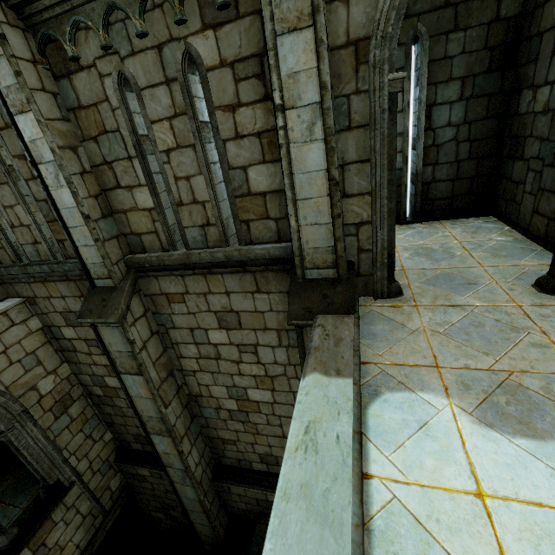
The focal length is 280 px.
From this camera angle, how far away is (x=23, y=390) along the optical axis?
601 cm

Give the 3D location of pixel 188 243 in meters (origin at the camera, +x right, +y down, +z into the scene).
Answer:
(-1.43, -0.55, 4.47)

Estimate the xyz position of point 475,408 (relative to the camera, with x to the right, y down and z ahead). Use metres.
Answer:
(1.56, 1.03, 2.18)

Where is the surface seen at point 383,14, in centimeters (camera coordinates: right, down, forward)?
(96, -237, 250)

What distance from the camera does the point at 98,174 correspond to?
430 cm

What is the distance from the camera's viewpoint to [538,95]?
430cm

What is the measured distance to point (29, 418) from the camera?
605cm

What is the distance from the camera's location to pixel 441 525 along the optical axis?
1591 mm

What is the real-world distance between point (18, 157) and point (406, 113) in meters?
6.94

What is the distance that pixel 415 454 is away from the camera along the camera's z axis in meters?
1.95

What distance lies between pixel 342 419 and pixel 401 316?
1678 millimetres

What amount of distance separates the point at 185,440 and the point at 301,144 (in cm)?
641

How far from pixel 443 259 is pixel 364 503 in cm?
390

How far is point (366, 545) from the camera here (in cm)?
157

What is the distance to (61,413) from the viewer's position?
672 centimetres

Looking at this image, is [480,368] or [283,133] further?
[283,133]

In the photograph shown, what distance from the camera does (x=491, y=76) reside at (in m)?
4.95

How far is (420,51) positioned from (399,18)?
336 centimetres

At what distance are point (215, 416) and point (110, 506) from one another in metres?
4.95

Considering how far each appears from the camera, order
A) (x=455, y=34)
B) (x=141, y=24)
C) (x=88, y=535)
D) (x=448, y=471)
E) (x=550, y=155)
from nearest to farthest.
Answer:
1. (x=448, y=471)
2. (x=141, y=24)
3. (x=550, y=155)
4. (x=455, y=34)
5. (x=88, y=535)

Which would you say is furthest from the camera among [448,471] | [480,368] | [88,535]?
[88,535]

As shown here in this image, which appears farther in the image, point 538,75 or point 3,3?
point 538,75

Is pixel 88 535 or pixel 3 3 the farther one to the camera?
pixel 88 535
